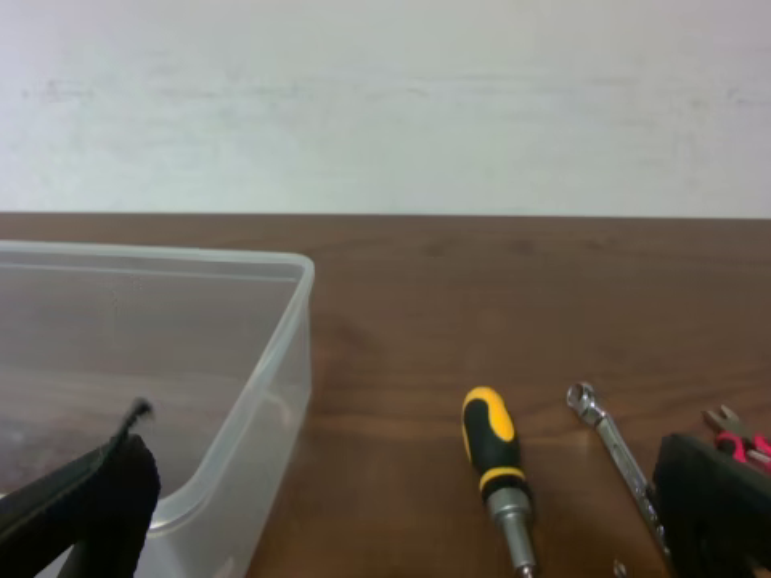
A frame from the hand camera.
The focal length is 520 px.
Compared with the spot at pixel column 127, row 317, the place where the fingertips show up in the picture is lower.
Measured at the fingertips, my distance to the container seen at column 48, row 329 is 33.0 cm.
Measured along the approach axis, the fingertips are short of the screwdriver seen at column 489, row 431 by 15.7 cm.
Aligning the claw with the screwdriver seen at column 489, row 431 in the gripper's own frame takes 4.8 cm right and 12.0 cm down.
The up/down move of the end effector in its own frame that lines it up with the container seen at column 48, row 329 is 9.3 cm down.
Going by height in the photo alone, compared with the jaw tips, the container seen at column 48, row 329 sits higher.
